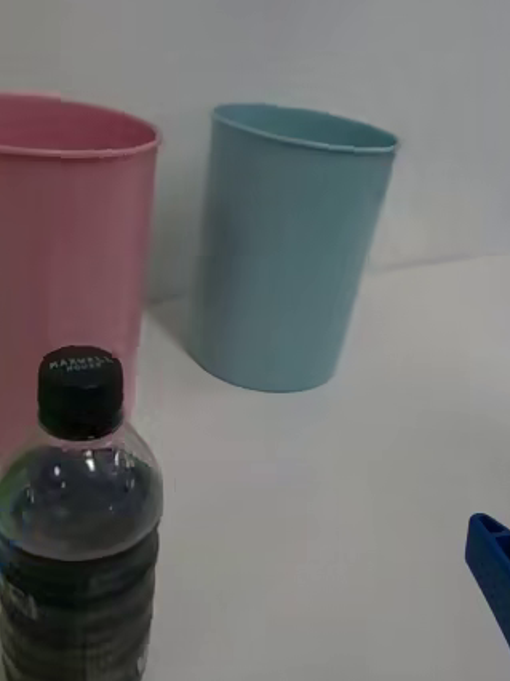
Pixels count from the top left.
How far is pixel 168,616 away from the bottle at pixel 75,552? about 0.141m
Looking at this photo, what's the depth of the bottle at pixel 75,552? about 0.228m
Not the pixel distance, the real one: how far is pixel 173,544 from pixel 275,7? about 0.482m
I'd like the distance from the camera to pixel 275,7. about 0.586m
